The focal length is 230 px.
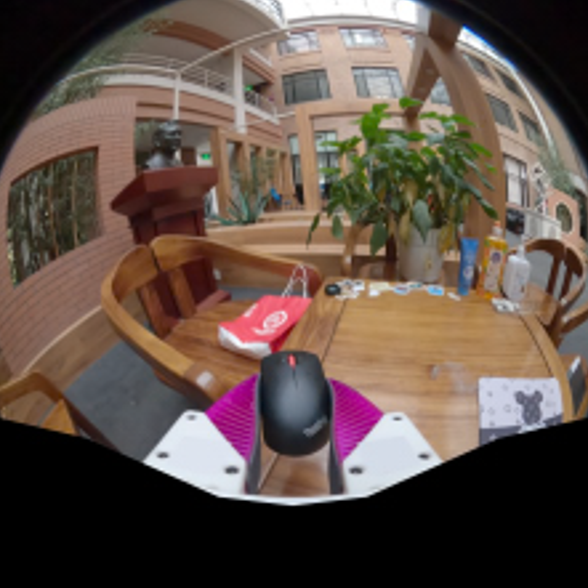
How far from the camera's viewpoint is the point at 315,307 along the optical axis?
558mm

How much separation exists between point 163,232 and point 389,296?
1.314 metres

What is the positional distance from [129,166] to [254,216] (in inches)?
73.14

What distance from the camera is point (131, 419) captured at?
32.32 inches

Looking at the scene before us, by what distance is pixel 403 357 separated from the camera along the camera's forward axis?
0.366m

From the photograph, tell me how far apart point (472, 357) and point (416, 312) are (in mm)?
188

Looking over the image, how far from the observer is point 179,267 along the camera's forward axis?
2.914 ft

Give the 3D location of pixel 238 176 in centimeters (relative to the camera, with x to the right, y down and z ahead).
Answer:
(-144.7, -304.1, 538.8)

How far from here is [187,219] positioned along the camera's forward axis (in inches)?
55.60

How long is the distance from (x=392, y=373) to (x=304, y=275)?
0.572 m

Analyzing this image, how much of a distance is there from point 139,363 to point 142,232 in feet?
2.833

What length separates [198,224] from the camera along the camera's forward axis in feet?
4.967

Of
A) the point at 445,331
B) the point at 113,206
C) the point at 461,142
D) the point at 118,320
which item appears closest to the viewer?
the point at 445,331

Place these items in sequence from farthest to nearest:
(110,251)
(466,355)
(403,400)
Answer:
(110,251) > (466,355) > (403,400)

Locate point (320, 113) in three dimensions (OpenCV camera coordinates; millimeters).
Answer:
(538, -3632, 3587)

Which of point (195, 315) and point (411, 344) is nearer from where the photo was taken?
point (411, 344)

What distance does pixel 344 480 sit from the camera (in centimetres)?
6.0

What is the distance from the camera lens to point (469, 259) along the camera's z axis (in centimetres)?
49.7

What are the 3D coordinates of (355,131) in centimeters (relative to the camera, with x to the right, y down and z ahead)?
(189.7, -502.3, 572.0)

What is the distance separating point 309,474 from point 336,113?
16.721 ft

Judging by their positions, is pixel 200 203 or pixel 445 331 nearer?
pixel 445 331

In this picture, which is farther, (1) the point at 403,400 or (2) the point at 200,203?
(2) the point at 200,203

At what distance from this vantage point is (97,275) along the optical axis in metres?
1.268
